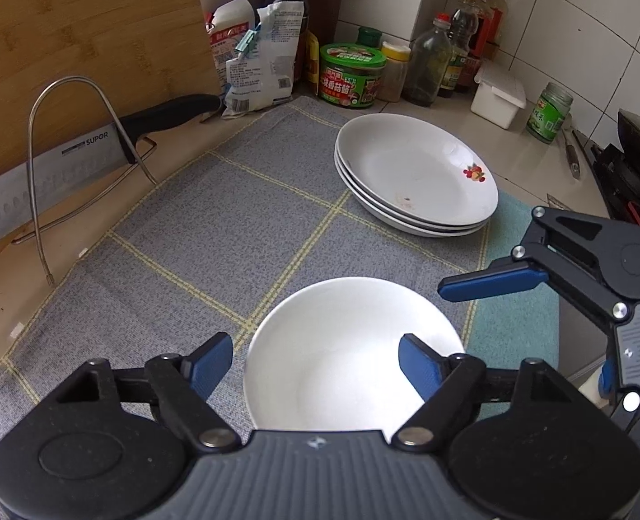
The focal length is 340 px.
Q: Less than 57 cm between the lens and the green-lidded jar near (352, 75)?
A: yes
Q: Locate the cleaver with one point.
A: (49, 172)
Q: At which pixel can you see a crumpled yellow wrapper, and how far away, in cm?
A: no crumpled yellow wrapper in this image
Q: Give the pixel coordinates of a grey checked cloth.
A: (230, 227)
Q: Find a white bowl and give the pixel.
A: (343, 353)
